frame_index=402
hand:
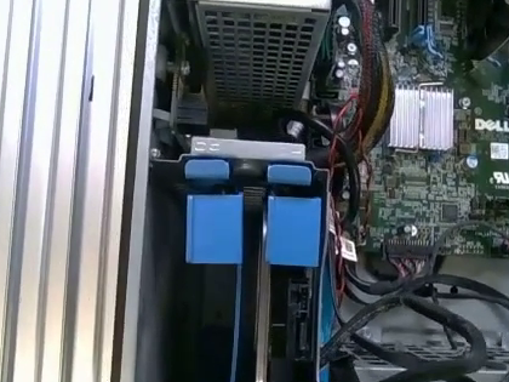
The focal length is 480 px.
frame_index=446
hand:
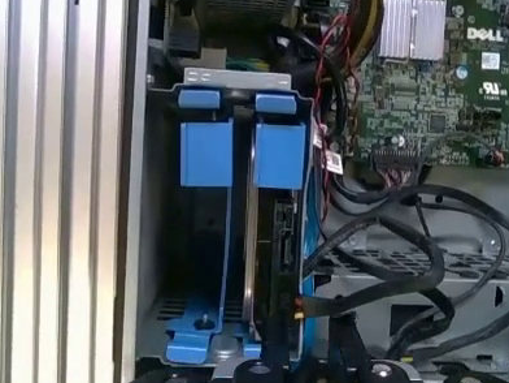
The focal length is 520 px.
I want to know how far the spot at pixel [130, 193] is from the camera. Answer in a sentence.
It's 19.8 centimetres away.

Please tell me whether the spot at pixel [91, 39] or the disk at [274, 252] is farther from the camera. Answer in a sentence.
The spot at pixel [91, 39], it's more distant.

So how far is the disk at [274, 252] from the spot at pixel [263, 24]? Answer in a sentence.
I'd say 16.1 centimetres.

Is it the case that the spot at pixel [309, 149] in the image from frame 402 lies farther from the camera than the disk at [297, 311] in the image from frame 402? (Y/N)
Y

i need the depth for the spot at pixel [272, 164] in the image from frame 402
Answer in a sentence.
It's 18.7 centimetres away.

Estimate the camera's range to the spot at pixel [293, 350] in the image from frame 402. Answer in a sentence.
I'd estimate 17.9 centimetres.

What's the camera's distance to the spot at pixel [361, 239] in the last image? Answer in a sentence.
I'd say 36.3 centimetres.

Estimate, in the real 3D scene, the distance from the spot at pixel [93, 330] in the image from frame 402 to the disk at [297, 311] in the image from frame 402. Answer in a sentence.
My estimate is 18.8 centimetres.

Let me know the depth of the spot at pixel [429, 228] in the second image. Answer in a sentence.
It's roughly 36.8 centimetres from the lens.

